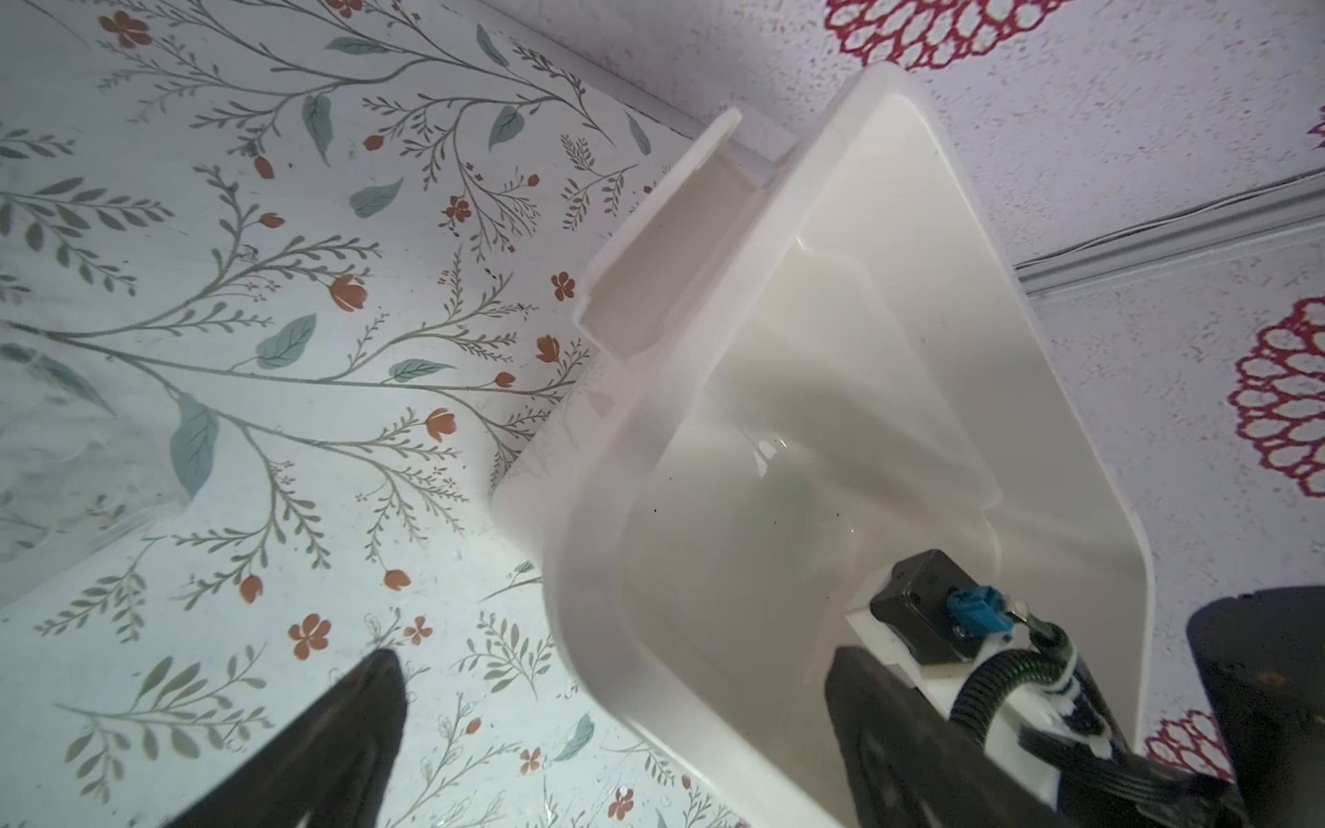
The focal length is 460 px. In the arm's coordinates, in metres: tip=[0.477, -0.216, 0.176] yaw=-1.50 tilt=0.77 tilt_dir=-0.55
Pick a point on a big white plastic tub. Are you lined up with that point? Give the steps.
Big white plastic tub: pixel (816, 415)
Spot straight below the gripper: (615, 674)
Offset right in the image ≈ 0.249 m
Offset up in the image ≈ 0.081 m
Image right, in the arm's axes = (cos(yaw), sin(yaw)) = (cos(-1.50), sin(-1.50)) = (0.071, -0.997)
Image up, in the arm's axes = (-sin(yaw), cos(yaw)) = (0.997, 0.071)
Move = offset right * image right + offset up * image up = 0.249 * (0.071, -0.997) + 0.081 * (0.997, 0.071) = (0.098, -0.243) m
Target = tip + move = (0.477, -0.216) + (0.098, -0.243) = (0.575, -0.459) m
Length of the move = sqrt(0.098^2 + (-0.243)^2) = 0.262 m
Lined up (within 0.02 m)? 0.262 >= 0.02, so no
